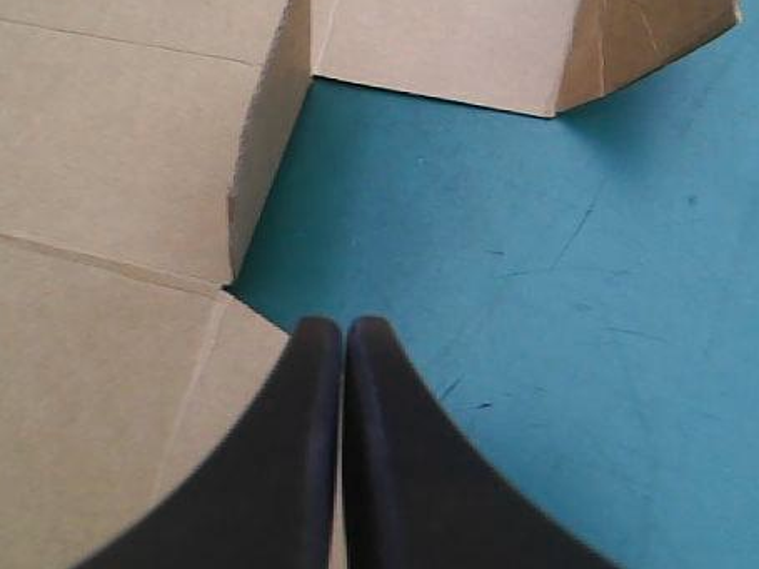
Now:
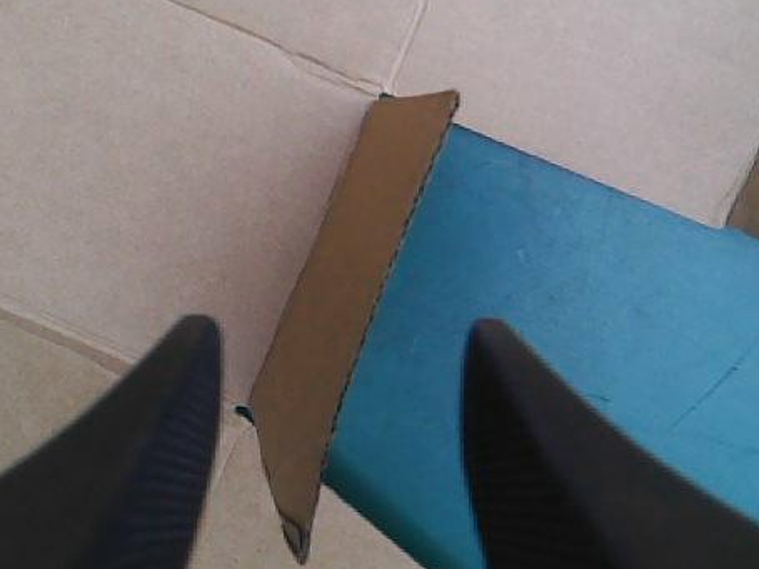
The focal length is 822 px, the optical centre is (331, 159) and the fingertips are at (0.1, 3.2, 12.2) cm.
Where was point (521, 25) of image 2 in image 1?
[395, 21]
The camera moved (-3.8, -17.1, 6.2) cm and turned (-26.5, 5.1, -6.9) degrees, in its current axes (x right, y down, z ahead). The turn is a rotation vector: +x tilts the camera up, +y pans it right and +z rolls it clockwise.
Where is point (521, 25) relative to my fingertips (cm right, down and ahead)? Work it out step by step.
In image 1: (395, 21)
Lens distortion: small
With the camera's turn undone = (395, 21) rotated by (26.5, -5.1, 6.9) degrees = (372, -429)
Shift in y = -429 − 25 = -454 px
Pixels from centre = -429 − 159 = -588 px
Depth = (focal length × move down − pixels from centre × move ahead) / shift = (822 × (-17.1) − (-588) × 6.2) / (-454) = (-14056.2 − (-3645.6)) / (-454) = -10410.6 / (-454) = 22.9 cm
Right of the camera = (x − centre x) × depth / focal length = (521 − 331) × 22.9 / 822 = 5.3 cm
Down from the camera = (y − centre y) × depth / focal length = (25 − 159) × 22.9 / 822 = -3.7 cm
Offset = (right, down, depth) − fingertips = (5.3, -3.7, 22.9) − (0.1, 3.2, 12.2) = (5.2, -6.9, 10.7) cm
Would the fingertips close on that exact spot? no
